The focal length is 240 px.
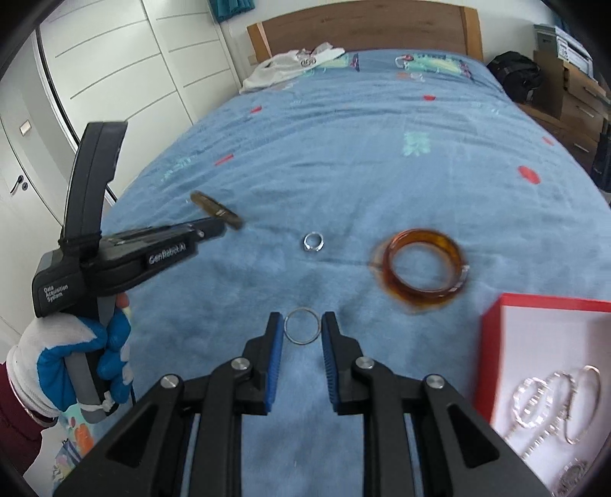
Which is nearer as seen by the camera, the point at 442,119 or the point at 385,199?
the point at 385,199

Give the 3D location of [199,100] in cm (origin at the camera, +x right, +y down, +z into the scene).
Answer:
(-67.8, -103.9, 118.7)

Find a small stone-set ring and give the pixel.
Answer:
(314, 242)

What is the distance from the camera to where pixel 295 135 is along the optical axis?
40.8 centimetres

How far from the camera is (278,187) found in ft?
0.974

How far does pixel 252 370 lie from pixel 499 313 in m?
0.147

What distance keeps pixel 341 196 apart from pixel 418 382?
220 millimetres

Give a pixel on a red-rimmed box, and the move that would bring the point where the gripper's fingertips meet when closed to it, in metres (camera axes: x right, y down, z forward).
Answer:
(493, 337), offset (0.122, 0.015, -0.022)

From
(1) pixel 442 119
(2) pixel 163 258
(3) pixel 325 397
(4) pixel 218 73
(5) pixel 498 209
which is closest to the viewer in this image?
(2) pixel 163 258

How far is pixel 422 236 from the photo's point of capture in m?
0.193

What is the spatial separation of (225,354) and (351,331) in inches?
4.17

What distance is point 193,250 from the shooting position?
138mm

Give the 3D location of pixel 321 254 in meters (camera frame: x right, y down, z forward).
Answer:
(0.018, -0.003, 0.214)

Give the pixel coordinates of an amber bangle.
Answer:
[422,275]

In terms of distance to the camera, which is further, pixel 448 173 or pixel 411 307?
pixel 448 173

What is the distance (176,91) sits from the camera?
1.003 meters

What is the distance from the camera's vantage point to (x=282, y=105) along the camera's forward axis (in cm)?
60.1

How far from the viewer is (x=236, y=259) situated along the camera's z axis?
0.781 ft

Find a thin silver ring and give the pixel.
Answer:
[303, 326]

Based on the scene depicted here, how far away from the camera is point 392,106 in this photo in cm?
42.9

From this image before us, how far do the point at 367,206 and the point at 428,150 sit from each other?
0.169 metres
